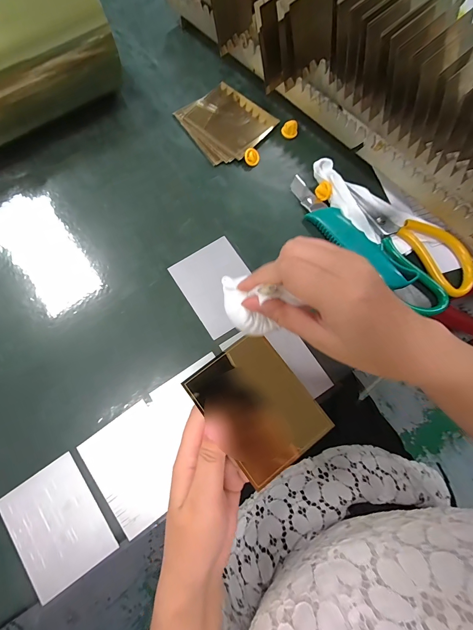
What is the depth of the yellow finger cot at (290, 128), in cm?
37.2
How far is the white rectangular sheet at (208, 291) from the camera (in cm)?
32.8
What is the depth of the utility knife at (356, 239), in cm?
32.7
